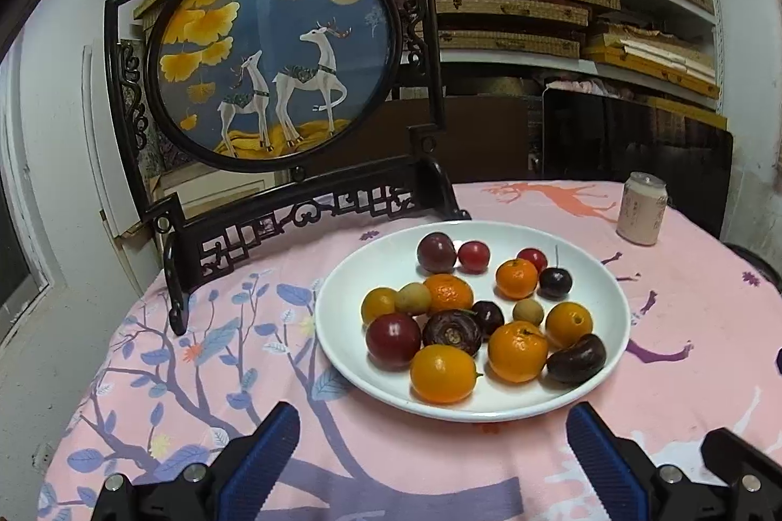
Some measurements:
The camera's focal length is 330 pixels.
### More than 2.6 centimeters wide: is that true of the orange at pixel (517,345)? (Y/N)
Y

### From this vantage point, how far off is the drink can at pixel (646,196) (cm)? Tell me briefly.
34.4 centimeters or so.

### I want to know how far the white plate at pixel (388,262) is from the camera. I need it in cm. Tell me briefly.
Approximately 33.3 centimeters.

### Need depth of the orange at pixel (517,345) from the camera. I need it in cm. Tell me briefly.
It's 20.1 centimeters away.

